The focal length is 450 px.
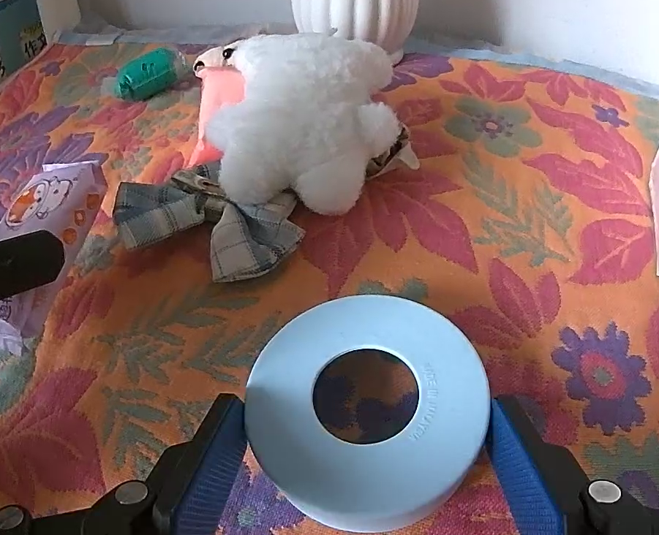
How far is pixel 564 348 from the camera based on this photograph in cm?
14.5

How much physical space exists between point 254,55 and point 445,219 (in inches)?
4.62

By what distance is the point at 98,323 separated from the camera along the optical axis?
16.4 cm

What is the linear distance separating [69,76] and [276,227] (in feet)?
1.095

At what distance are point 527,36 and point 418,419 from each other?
15.38 inches

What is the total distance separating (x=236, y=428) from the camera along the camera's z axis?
109 millimetres

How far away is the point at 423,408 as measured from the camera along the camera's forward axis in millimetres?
110

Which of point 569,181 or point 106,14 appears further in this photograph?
point 106,14

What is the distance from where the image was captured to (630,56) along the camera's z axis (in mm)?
327

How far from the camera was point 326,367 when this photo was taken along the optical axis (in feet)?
0.405

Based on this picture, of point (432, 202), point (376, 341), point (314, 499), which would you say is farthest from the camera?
point (432, 202)

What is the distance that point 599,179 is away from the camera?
0.212 m

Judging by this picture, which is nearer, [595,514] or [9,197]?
[595,514]

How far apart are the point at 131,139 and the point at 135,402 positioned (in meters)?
0.187

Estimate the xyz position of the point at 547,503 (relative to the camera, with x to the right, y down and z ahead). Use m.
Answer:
(0.041, 0.044, 0.069)

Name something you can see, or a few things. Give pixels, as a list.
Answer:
- light blue ring [364, 404]

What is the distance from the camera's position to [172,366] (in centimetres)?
14.9

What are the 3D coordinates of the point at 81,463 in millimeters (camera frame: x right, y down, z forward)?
(-84, 64, 124)
